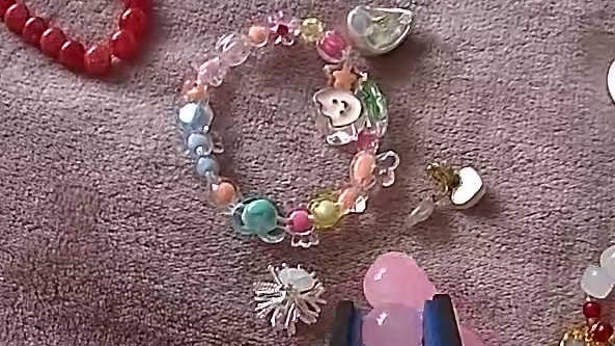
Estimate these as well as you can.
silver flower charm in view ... Y
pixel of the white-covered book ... no white-covered book in this image
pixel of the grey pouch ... grey pouch not found
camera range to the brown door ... no brown door in view
